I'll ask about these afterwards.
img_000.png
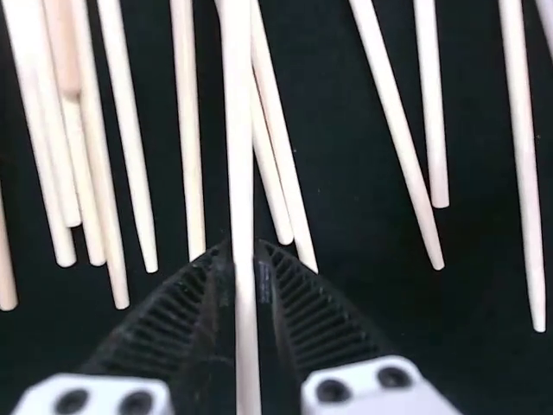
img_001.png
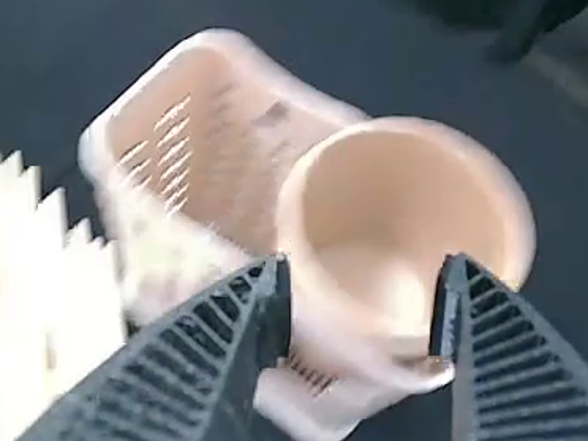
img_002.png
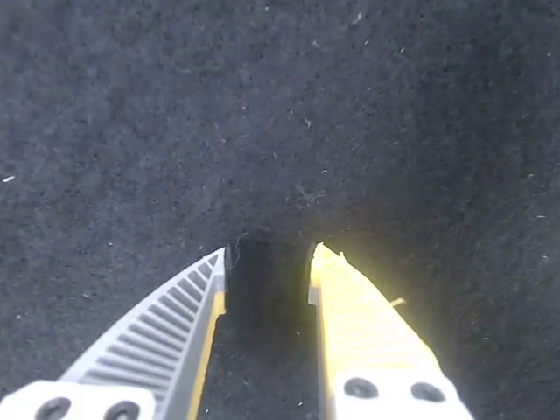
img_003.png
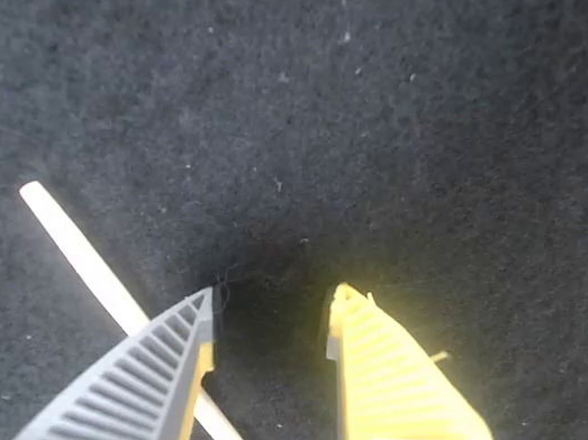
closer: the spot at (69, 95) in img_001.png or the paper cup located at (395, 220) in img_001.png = paper cup located at (395, 220) in img_001.png
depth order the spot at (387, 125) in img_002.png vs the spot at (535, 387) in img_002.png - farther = spot at (535, 387) in img_002.png
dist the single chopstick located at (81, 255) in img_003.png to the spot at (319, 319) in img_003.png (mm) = 55
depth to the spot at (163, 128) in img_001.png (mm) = 312
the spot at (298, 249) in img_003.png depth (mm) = 111
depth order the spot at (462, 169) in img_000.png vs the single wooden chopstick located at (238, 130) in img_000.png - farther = spot at (462, 169) in img_000.png
